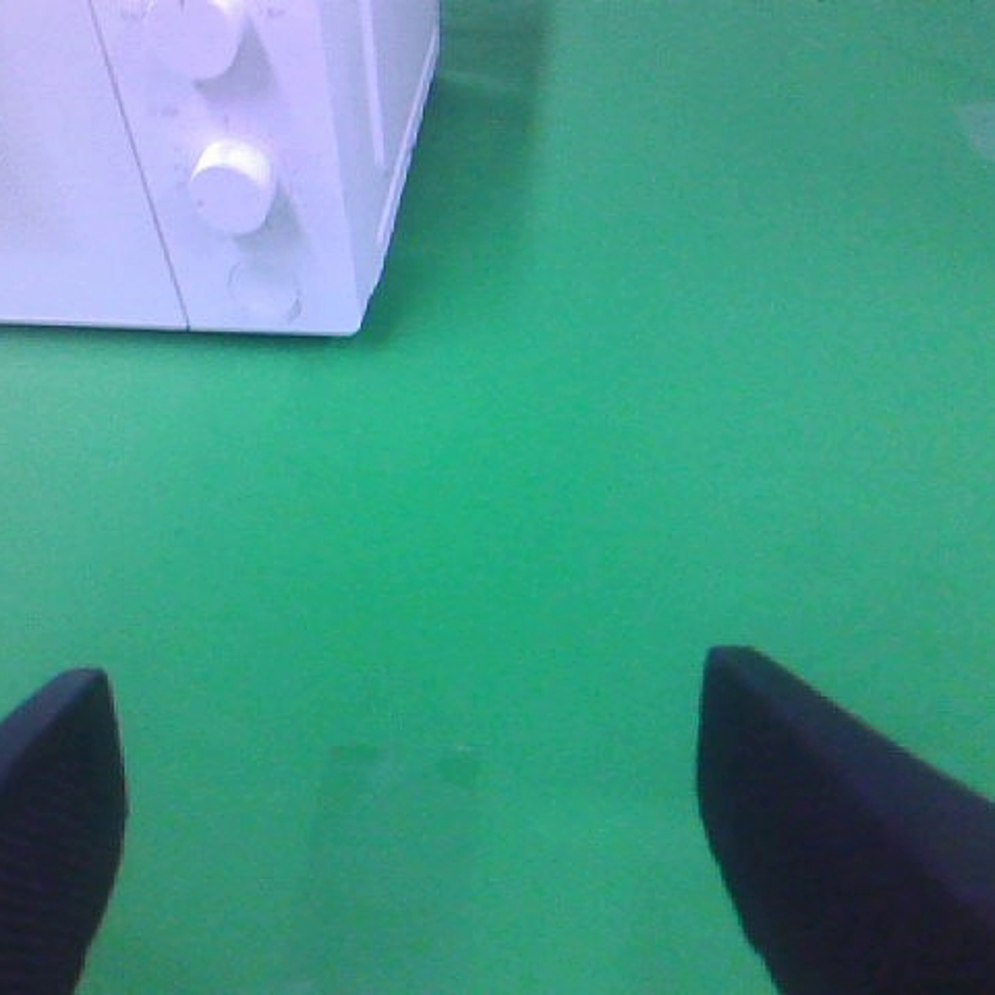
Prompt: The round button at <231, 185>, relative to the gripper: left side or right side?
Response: left

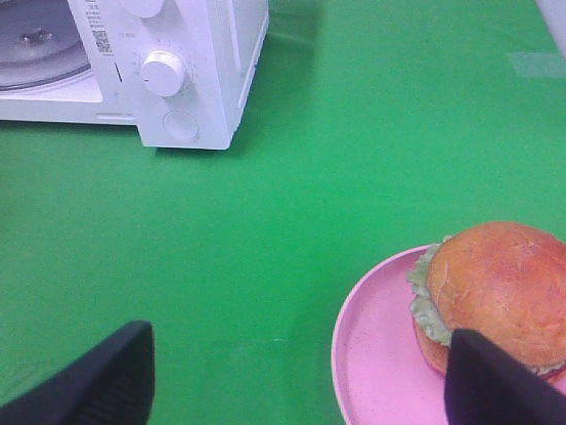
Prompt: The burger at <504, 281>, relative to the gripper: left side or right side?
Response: right

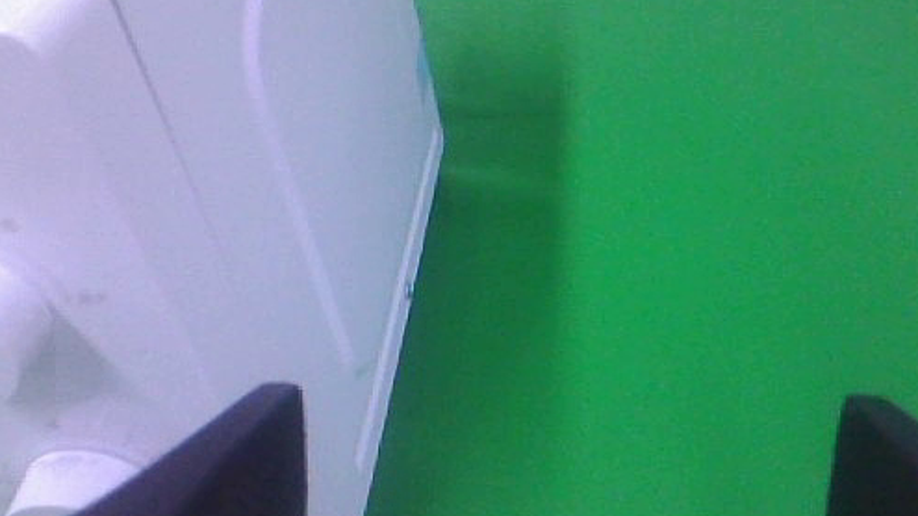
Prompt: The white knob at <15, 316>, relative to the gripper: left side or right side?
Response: left

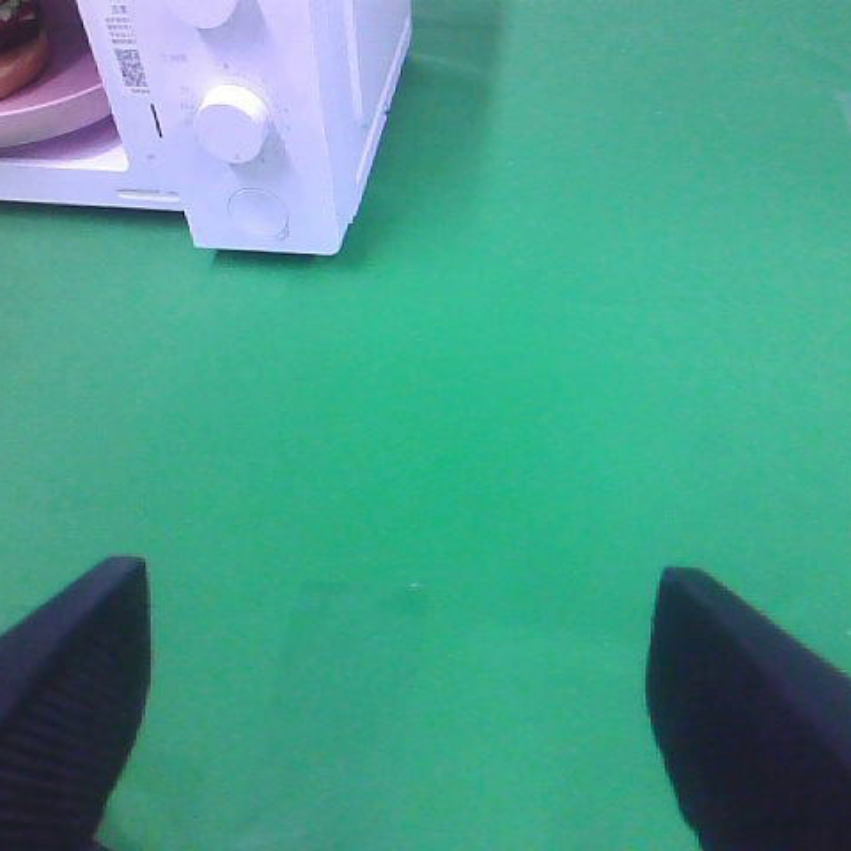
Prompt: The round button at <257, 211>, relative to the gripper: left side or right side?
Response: left

